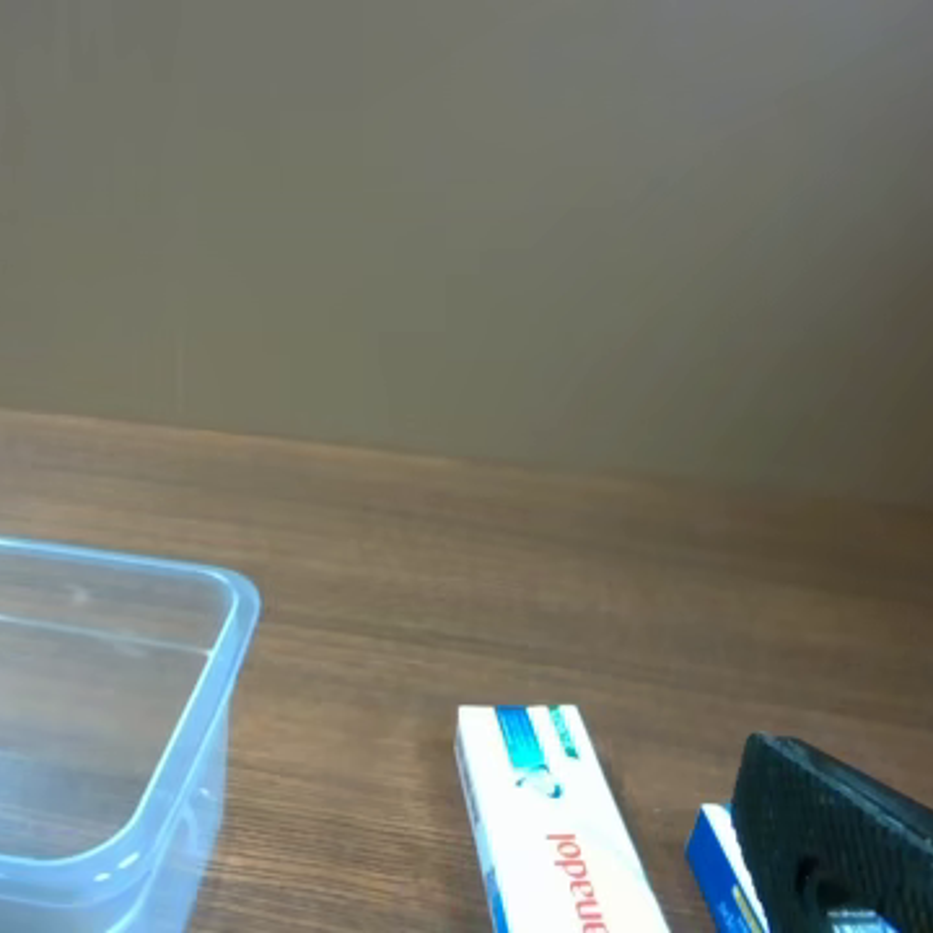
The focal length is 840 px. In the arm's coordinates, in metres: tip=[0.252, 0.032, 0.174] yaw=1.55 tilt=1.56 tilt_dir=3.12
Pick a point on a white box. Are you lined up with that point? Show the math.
White box: pixel (561, 866)
Spot straight below the gripper: below the image
Offset right in the image ≈ 0.081 m
Offset up in the image ≈ 0.130 m
Image right, in the arm's axes = (cos(yaw), sin(yaw)) = (cos(1.55), sin(1.55)) = (0.021, 1.000)
Image up, in the arm's axes = (-sin(yaw), cos(yaw)) = (-1.000, 0.021)
Move = offset right × image right + offset up × image up = 0.081 × (0.021, 1.000) + 0.130 × (-1.000, 0.021) = (-0.128, 0.084) m
Goal = tip + move = (0.252, 0.032) + (-0.128, 0.084) = (0.124, 0.116) m
Distance to move = √((-0.128)² + 0.084²) = 0.153 m
Lined up (within 0.02 m)? 0.153 ≥ 0.02, so no
